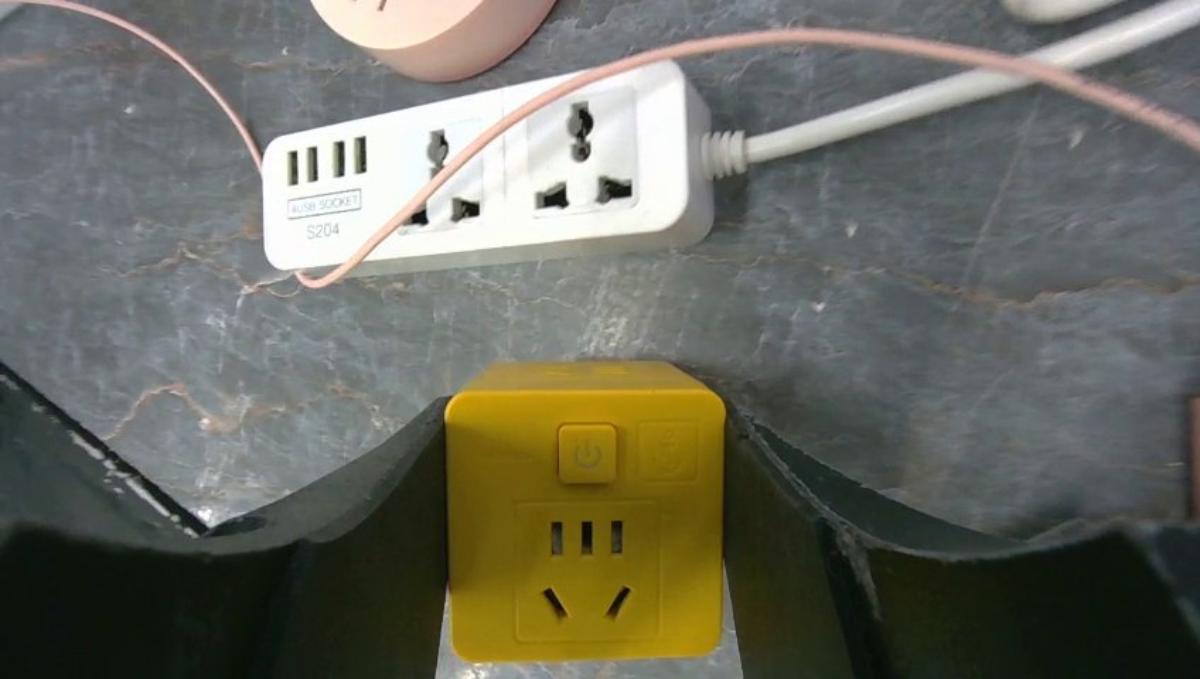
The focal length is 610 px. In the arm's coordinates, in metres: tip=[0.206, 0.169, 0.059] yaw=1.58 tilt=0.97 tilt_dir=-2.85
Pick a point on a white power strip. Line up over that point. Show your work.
White power strip: at (589, 184)
Going straight down, the gripper lands at: (590, 410)
Gap right in the picture ≈ -0.008 m
Gap up in the picture ≈ 0.062 m
Picture right, in the arm's axes = (cos(yaw), sin(yaw)) = (cos(1.58), sin(1.58)) = (-0.009, 1.000)
Picture up, in the arm's axes = (-sin(yaw), cos(yaw)) = (-1.000, -0.009)
Move = gap right × picture right + gap up × picture up = -0.008 × (-0.009, 1.000) + 0.062 × (-1.000, -0.009) = (-0.062, -0.009) m
New position = tip + move = (0.206, 0.169) + (-0.062, -0.009) = (0.144, 0.160) m
Length of the move = √((-0.062)² + (-0.009)²) = 0.063 m
Lined up before the move (within 0.02 m)? 0.063 ≥ 0.02, so no
